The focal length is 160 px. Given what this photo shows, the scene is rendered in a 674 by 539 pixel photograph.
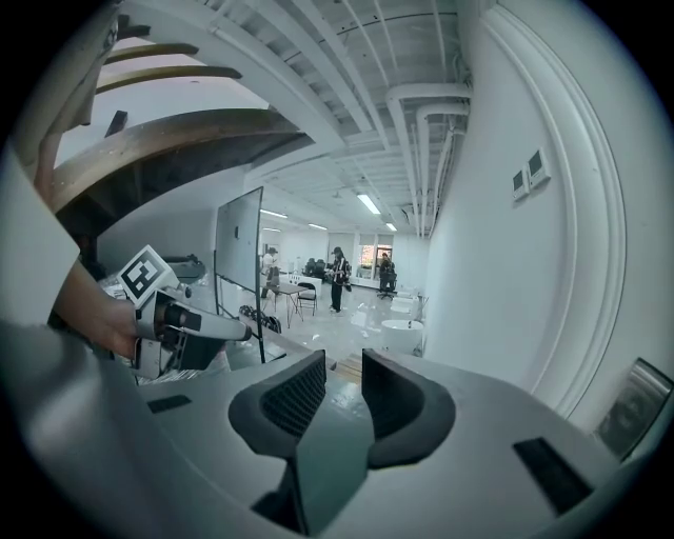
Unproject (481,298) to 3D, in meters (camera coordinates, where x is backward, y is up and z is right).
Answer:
(-0.591, -0.123, 0.649)

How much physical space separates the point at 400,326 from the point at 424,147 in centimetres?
235.3

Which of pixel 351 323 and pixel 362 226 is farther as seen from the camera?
pixel 362 226

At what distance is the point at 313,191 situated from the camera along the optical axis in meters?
3.23

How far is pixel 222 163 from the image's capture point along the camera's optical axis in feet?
4.88

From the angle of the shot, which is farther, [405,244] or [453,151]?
[405,244]

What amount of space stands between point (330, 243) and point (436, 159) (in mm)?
3444

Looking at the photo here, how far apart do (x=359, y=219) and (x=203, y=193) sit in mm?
3405

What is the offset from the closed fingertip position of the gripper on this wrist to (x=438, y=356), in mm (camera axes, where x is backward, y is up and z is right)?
(-1098, -708, 881)

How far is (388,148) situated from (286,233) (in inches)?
150.13

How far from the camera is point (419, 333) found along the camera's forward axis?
2243 mm

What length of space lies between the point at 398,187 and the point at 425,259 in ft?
7.63

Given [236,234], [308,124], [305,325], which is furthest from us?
[305,325]

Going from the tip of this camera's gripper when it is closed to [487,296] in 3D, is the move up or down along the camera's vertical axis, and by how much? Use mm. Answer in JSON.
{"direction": "down", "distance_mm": 52}

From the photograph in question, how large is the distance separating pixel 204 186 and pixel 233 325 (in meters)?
2.44

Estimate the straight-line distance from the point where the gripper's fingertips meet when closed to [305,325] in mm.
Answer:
3159

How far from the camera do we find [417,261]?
422.9cm

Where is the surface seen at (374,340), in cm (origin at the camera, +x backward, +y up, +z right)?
(-272.9, -124.9, 59.9)

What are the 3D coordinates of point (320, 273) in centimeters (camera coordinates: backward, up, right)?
(-452.3, -3.8, -59.2)

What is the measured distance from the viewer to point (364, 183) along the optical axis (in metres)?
2.71

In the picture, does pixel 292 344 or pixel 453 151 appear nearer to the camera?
pixel 453 151

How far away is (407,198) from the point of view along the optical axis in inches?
120.32

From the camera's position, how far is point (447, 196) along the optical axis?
1.89m

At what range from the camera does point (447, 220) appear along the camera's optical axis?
1.94 meters

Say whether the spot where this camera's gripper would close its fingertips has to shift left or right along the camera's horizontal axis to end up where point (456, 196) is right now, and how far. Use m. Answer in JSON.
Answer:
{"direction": "right", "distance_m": 1.177}

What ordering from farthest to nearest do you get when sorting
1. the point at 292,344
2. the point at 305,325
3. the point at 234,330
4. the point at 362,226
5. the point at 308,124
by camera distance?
the point at 362,226
the point at 305,325
the point at 292,344
the point at 308,124
the point at 234,330

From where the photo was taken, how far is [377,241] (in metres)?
4.32
